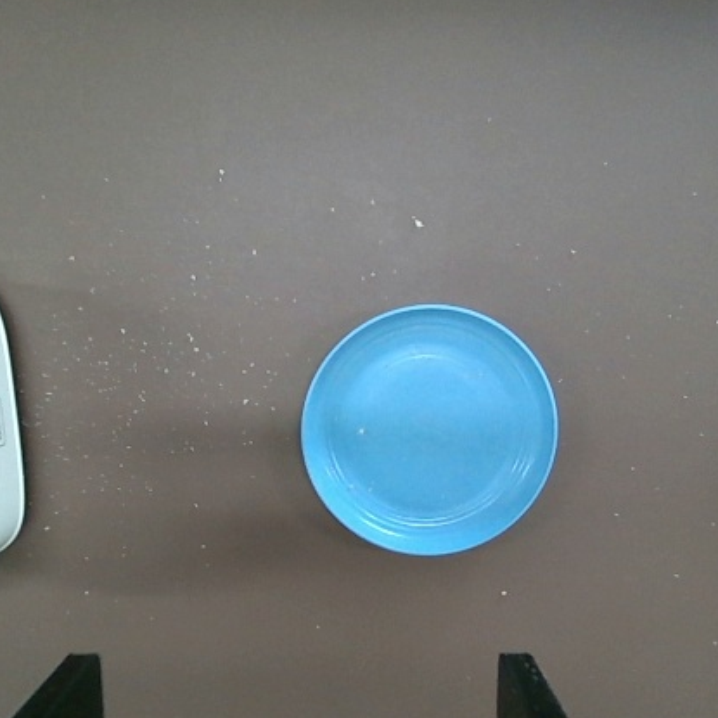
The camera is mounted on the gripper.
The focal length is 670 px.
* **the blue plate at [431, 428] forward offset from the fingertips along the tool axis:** 0.374 meters
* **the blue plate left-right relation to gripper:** right
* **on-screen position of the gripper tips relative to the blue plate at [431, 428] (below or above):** below
